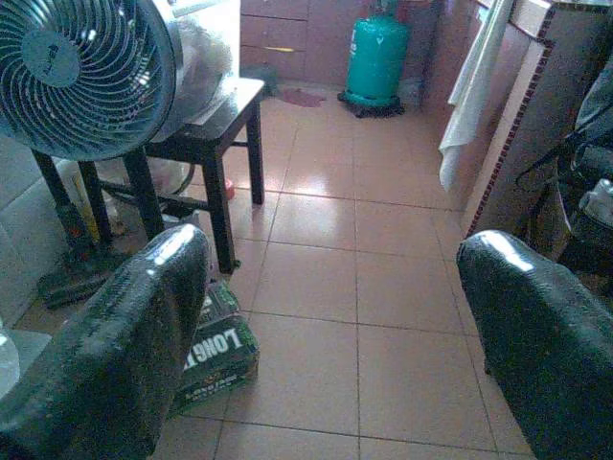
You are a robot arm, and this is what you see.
viewer distance to the point at <189, 109> - 0.826 m
estimated depth of the point at <477, 62> - 1.087 m
lens-to-point at <319, 287> distance - 1.023 m
the point at <189, 109> → the point at <355, 361> length - 0.664 m
sensor-to-point at <355, 361> distance - 0.869 m
